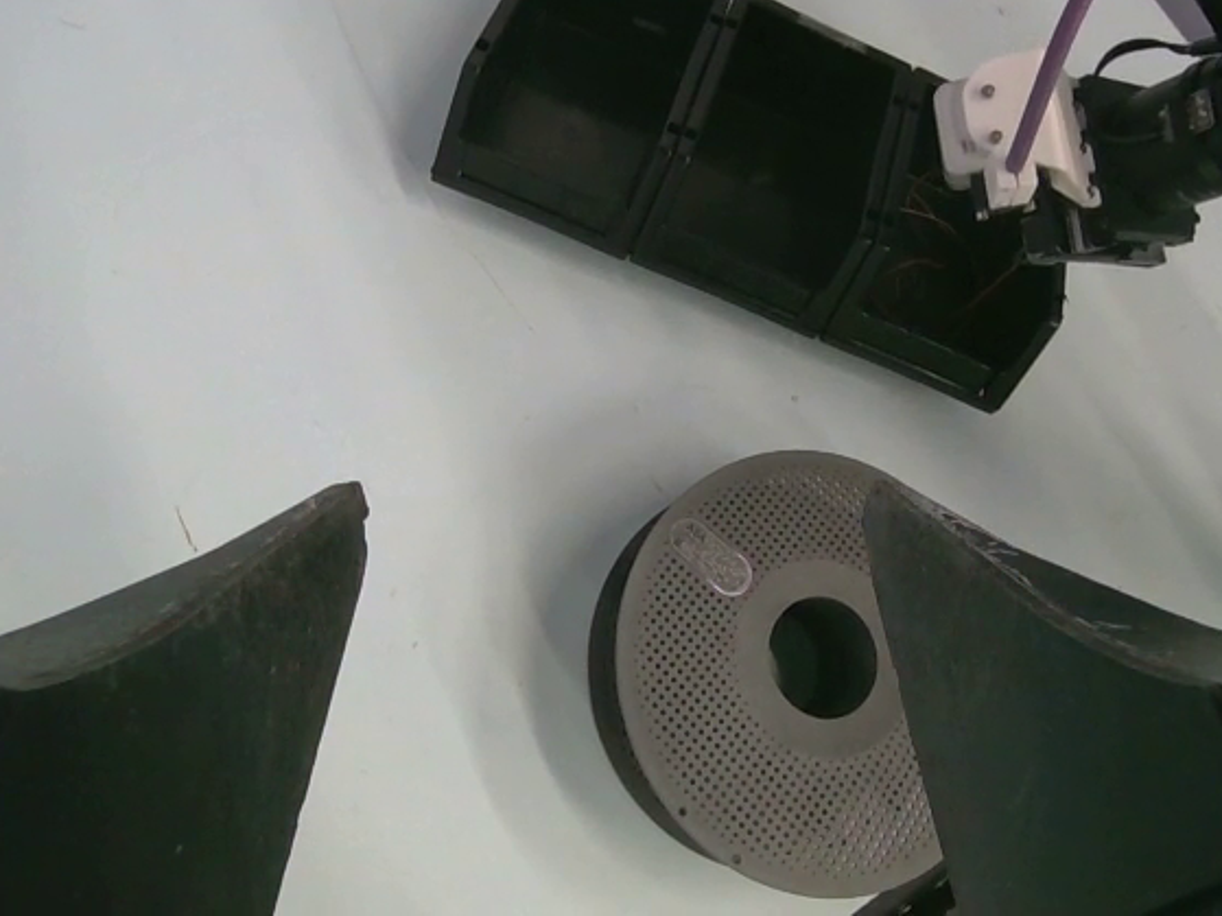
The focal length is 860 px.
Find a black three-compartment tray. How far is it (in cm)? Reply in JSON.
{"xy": [648, 108], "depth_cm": 56.4}
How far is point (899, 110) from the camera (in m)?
0.513
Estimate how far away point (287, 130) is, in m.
0.499
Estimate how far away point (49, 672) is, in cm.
7.1
